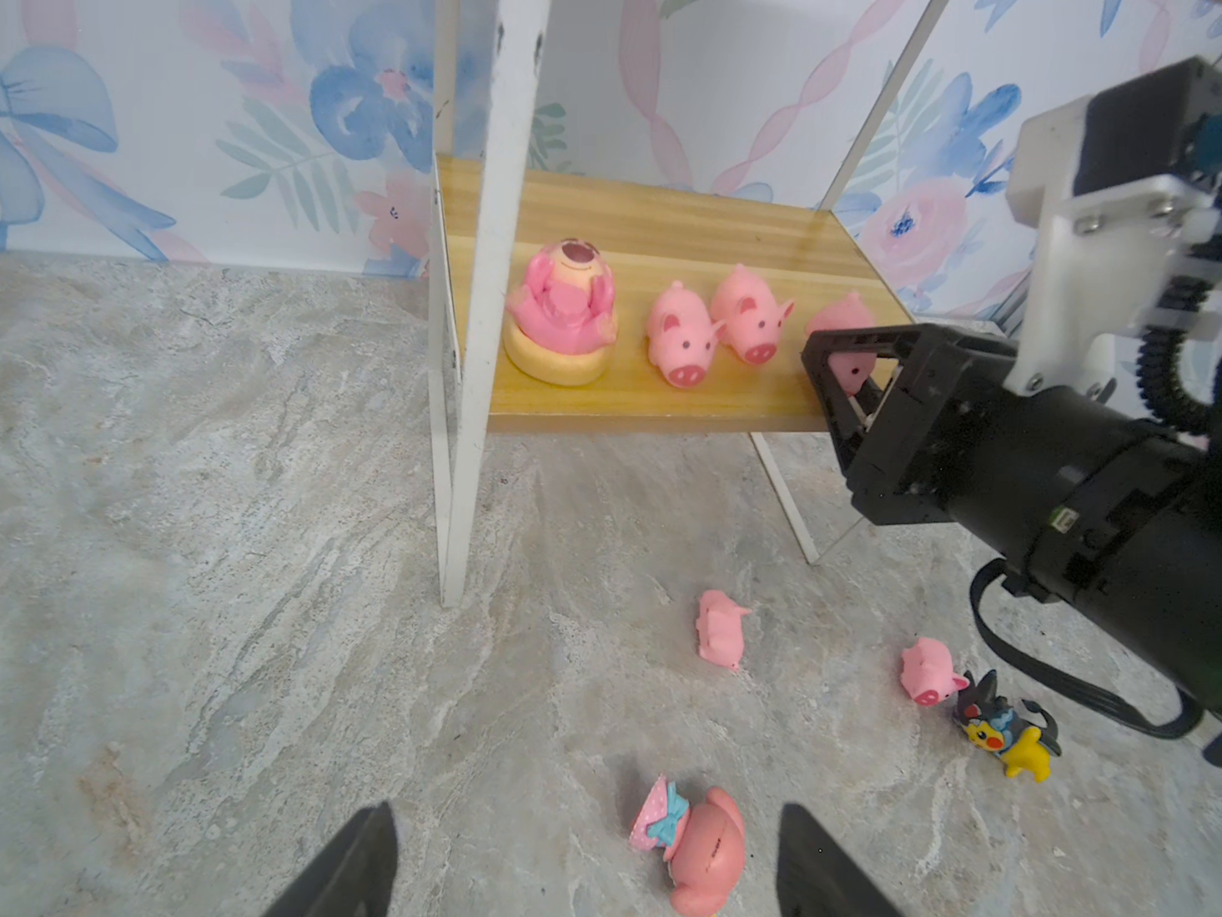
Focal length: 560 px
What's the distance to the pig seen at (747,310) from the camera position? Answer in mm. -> Approximately 278 millimetres.
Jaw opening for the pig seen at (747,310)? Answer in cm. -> Approximately 4.0 centimetres.
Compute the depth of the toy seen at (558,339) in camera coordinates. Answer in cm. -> Approximately 23.3 centimetres.
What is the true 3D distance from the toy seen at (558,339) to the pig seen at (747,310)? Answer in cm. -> Approximately 10.6 centimetres.
